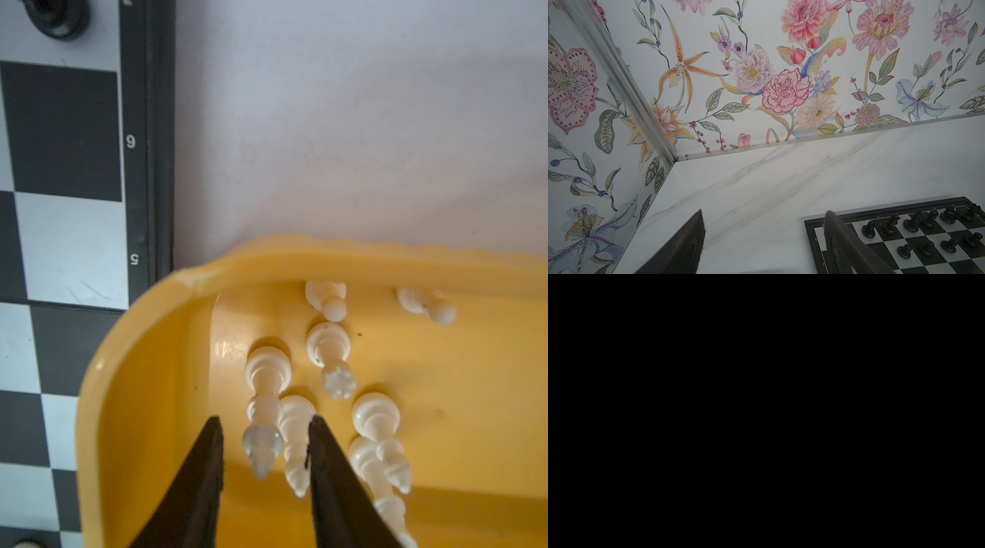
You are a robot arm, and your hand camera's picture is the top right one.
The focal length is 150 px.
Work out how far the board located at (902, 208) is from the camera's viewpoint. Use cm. The depth is 29.8 centimeters.
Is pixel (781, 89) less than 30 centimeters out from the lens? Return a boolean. false
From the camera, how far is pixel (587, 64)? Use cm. Its depth is about 35.4 centimeters.
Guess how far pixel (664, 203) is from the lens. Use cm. 41.1 centimeters, roughly.
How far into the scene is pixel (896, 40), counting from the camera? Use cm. I'd estimate 43.7 centimeters.
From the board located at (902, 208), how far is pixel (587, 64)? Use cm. Approximately 73.7 centimeters.
